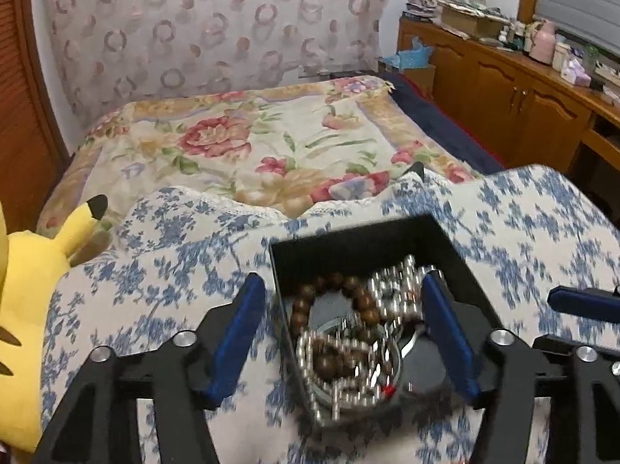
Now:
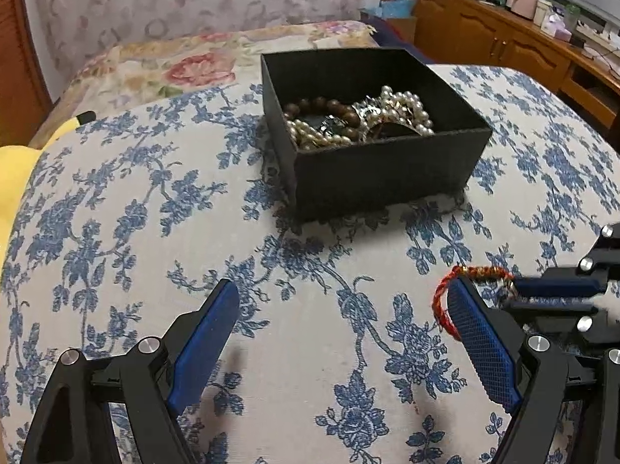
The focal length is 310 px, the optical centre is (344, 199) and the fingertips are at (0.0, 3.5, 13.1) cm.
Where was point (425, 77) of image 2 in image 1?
[451, 255]
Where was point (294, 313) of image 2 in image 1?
out of view
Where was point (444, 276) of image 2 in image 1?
out of view
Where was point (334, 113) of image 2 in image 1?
[352, 297]
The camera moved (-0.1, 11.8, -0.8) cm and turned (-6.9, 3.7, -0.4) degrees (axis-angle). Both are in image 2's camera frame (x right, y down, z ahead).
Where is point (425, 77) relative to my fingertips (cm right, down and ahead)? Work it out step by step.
Match in image 1: (451, 255)
Lens distortion: too large to triangulate
Estimated depth ≈ 23.5 cm
Right of the camera ≈ 6.7 cm
Down from the camera ≈ -10.1 cm
Offset = (right, down, depth) − fingertips = (6.7, -10.1, 23.5) − (0.0, 3.5, 13.1) = (6.7, -13.6, 10.4) cm
Between the fingers? no
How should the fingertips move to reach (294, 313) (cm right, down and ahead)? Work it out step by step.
Match in image 1: out of view, so can't triangulate
Estimated depth ≈ 14.9 cm
Right of the camera ≈ -2.5 cm
Down from the camera ≈ 5.8 cm
Offset = (right, down, depth) − fingertips = (-2.5, 5.8, 14.9) − (0.0, 3.5, 13.1) = (-2.5, 2.3, 1.8) cm
Between the fingers? no
